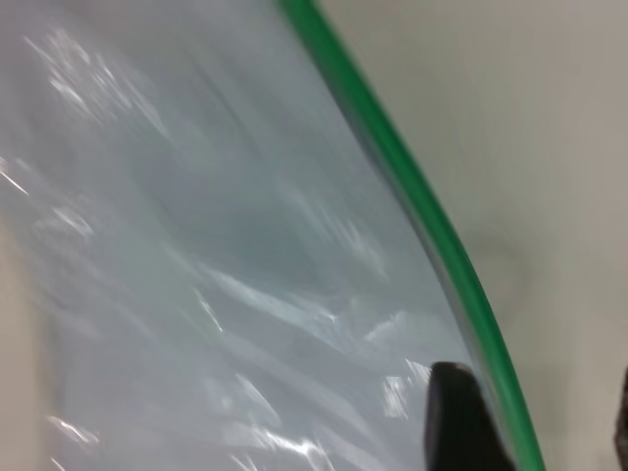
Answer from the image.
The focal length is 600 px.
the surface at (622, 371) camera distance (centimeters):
22.7
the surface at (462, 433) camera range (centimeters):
9.4
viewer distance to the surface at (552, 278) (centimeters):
24.0
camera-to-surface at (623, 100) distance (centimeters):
23.6
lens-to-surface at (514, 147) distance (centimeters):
24.7
